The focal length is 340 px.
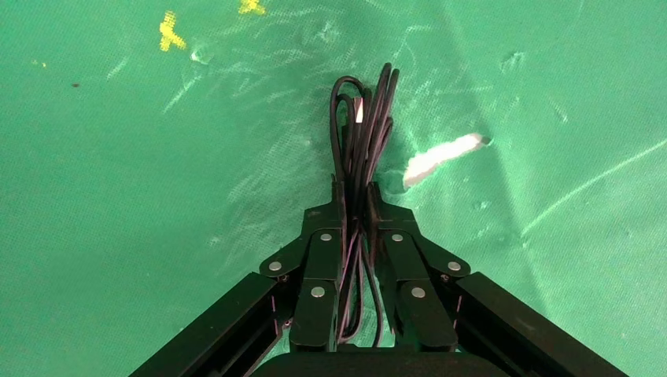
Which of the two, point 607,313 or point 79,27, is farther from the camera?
point 607,313

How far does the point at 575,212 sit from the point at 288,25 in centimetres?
17.9

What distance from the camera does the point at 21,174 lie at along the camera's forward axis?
0.508 ft

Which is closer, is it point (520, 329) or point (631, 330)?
point (520, 329)

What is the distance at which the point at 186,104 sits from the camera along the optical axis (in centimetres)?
16.1

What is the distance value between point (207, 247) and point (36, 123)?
94mm

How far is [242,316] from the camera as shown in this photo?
82mm

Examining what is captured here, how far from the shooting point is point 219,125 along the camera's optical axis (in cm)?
16.3

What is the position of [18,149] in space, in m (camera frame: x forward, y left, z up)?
(0.154, 0.144, 0.019)

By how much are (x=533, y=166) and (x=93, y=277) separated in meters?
0.23

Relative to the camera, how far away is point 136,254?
0.16m

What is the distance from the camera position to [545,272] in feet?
0.60

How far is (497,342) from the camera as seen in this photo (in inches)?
3.35

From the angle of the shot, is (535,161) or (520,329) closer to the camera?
(520,329)

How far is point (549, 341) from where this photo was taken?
7.5 cm

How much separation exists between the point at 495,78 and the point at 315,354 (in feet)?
0.55

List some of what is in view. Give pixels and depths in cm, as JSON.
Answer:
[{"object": "white scuff", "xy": [440, 157], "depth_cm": 17.4}]

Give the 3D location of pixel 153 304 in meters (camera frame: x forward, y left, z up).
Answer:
(0.164, 0.088, -0.054)
